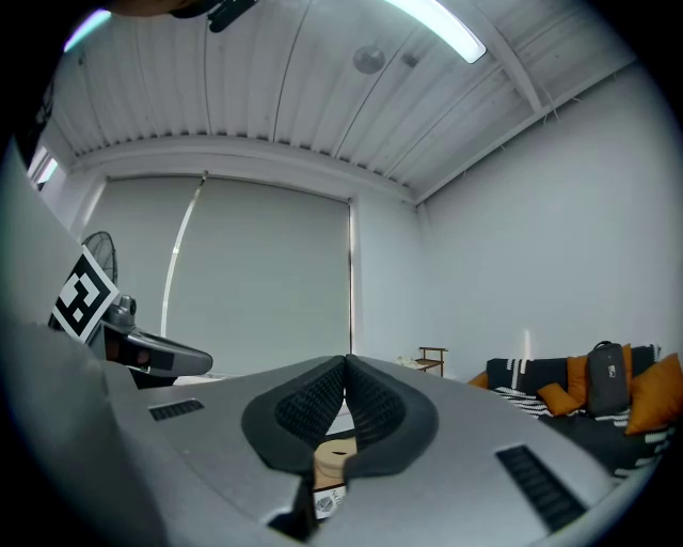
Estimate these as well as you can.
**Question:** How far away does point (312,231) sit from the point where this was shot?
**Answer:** about 1.96 m

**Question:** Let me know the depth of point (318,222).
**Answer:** about 2.02 m

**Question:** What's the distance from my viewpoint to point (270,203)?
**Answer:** about 1.83 m

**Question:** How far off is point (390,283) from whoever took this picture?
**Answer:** about 1.93 m

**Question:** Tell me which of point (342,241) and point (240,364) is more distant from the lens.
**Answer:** point (342,241)

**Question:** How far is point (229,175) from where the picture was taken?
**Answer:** about 1.66 m

